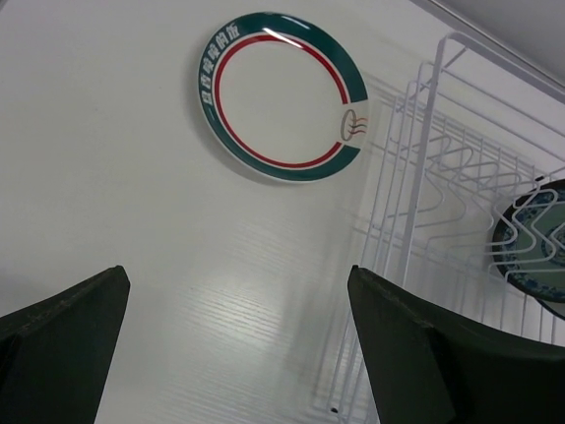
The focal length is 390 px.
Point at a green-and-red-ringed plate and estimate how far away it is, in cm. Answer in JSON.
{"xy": [283, 95], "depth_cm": 42.5}
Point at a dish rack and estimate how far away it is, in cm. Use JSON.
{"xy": [461, 150], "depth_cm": 49.0}
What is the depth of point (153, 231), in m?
0.357
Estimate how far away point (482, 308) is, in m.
0.460
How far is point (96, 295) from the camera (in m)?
0.120
